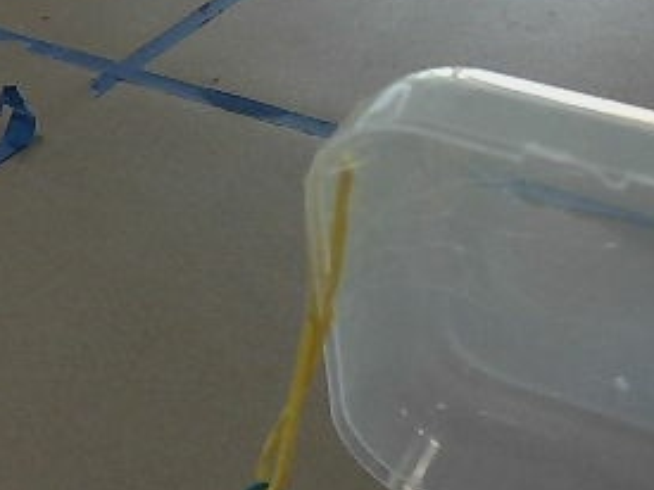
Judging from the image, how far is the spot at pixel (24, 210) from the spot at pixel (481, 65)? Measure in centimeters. ~19.4 centimeters
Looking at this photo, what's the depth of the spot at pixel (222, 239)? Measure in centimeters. ~36.9 centimeters
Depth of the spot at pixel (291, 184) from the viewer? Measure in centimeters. ~39.3 centimeters
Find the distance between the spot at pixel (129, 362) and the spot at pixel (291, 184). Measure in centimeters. ~9.7 centimeters
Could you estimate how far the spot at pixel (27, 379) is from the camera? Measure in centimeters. ~32.1 centimeters
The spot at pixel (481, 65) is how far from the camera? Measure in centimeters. ~46.1 centimeters
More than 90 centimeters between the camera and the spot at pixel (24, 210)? no
